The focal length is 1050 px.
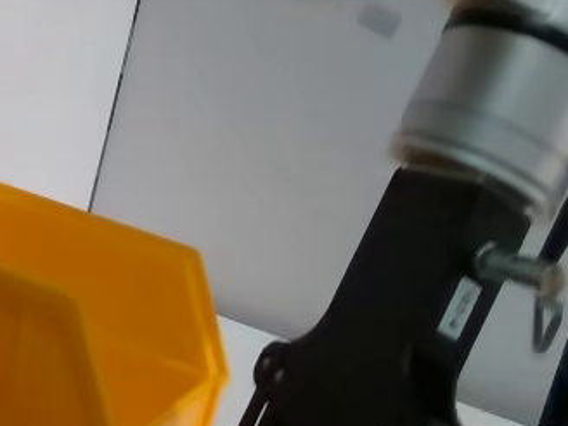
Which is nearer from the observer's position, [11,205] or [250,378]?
[11,205]

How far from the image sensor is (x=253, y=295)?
34.43 inches

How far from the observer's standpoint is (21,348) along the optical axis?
42.6 centimetres

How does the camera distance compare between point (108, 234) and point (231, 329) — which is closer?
point (108, 234)

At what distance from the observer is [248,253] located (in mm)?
872

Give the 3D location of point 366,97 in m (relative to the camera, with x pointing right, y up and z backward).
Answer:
(0.063, 0.089, -0.830)

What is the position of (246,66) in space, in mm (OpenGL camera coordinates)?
(-30, 118, -852)

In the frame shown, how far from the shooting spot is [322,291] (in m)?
0.859

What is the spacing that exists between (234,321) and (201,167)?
5.21 inches

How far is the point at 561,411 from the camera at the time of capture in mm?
1969

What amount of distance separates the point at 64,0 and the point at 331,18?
209 millimetres

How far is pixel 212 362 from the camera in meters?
0.538

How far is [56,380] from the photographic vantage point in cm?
42.3

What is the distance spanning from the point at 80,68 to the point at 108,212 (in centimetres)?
14.7

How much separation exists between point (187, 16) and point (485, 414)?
38.6 centimetres

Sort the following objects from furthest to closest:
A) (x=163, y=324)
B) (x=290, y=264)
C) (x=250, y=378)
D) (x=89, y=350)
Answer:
(x=290, y=264), (x=250, y=378), (x=163, y=324), (x=89, y=350)

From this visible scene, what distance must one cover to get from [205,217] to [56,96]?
17.0cm

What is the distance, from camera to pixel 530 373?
83.1 cm

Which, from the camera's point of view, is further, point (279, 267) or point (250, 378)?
point (279, 267)

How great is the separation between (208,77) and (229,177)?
0.276ft

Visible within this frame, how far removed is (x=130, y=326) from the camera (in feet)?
1.796

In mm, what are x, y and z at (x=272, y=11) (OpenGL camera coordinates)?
(-9, 160, -840)

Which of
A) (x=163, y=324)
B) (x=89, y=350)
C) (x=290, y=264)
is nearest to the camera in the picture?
(x=89, y=350)
